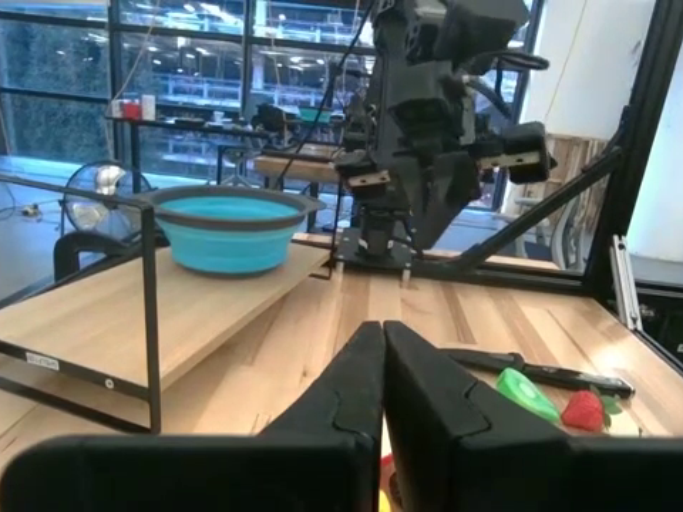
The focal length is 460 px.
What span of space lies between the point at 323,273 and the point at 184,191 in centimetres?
24.1

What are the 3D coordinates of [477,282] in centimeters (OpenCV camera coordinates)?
(22.4, 4.4, 75.8)

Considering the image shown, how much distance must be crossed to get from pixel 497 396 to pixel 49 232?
149.74 inches

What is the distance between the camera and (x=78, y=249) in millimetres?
669

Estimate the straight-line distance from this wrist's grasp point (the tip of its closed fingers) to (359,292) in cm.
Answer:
57.1

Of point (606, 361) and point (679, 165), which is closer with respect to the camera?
point (606, 361)

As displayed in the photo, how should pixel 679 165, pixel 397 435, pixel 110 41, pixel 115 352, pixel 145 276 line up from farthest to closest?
pixel 110 41
pixel 679 165
pixel 115 352
pixel 145 276
pixel 397 435

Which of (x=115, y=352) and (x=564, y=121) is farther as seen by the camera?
(x=564, y=121)

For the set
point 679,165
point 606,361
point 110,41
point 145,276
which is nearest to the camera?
point 145,276

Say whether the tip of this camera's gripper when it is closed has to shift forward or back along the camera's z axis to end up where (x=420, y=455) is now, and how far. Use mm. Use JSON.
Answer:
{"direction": "back", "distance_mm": 36}

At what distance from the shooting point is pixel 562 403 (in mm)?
452

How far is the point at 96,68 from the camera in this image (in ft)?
12.64

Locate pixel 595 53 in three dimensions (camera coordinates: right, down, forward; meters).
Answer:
(1.918, -1.530, 3.451)

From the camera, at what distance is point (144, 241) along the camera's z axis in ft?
1.04

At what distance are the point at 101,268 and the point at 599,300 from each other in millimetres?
746

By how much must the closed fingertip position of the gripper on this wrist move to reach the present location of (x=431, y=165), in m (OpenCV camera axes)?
(0.065, -0.096, 0.279)

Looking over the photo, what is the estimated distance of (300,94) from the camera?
377.9 centimetres

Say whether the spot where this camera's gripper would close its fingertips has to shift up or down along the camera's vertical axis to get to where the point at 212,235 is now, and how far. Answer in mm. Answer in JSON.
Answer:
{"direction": "up", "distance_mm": 43}

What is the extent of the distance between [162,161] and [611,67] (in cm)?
353.4

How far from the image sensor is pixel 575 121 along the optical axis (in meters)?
3.57

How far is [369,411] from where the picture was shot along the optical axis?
63mm

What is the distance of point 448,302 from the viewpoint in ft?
2.22

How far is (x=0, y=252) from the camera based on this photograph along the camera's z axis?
2.81 meters

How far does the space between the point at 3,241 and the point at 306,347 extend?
3.31 metres

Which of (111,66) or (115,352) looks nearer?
(115,352)

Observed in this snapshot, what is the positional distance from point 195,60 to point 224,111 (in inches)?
18.38

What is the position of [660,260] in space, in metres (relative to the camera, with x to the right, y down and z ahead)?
(2.547, 0.040, 3.621)
